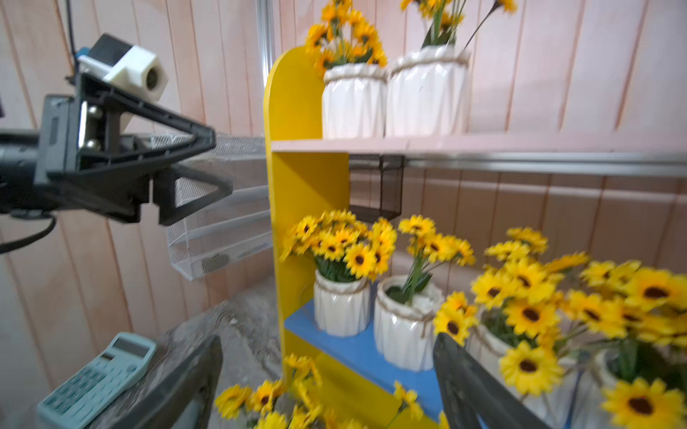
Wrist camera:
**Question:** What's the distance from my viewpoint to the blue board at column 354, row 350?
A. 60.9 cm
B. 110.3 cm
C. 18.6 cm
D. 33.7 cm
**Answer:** D.

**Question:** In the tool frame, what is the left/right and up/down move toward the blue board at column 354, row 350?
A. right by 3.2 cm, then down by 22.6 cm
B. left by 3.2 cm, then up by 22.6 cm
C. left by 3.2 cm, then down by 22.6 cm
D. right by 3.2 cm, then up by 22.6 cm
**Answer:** A.

